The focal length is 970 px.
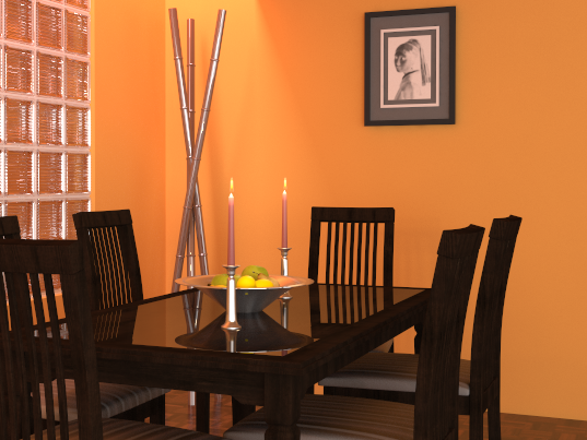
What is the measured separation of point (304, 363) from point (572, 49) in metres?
2.36

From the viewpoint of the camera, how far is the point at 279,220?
4.07 m

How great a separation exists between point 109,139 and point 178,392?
110 centimetres

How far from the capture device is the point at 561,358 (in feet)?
12.2

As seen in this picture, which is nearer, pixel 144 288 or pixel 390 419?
pixel 390 419

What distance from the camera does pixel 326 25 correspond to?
397cm

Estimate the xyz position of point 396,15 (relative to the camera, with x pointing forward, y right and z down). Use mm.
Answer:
(3854, 405, -810)

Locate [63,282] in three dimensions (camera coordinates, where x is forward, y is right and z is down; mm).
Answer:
(1471, -352, 96)

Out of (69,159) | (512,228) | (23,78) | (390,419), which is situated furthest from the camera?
(69,159)

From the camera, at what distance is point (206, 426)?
2.58 meters

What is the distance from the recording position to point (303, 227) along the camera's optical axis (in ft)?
13.3

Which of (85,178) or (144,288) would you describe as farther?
(144,288)

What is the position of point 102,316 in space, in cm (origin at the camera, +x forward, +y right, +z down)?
(223, -44, 22)

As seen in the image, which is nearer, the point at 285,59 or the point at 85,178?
the point at 85,178

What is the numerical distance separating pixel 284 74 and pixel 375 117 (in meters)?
0.44

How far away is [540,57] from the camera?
3686 millimetres

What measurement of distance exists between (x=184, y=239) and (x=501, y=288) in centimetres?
163

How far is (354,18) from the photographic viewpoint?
3.93 metres

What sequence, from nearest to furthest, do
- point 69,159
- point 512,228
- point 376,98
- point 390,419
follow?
point 390,419 → point 512,228 → point 69,159 → point 376,98

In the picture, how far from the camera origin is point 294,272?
4.06m

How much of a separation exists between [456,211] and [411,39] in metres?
0.70

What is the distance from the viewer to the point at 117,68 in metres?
3.85

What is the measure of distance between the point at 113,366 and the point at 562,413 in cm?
233
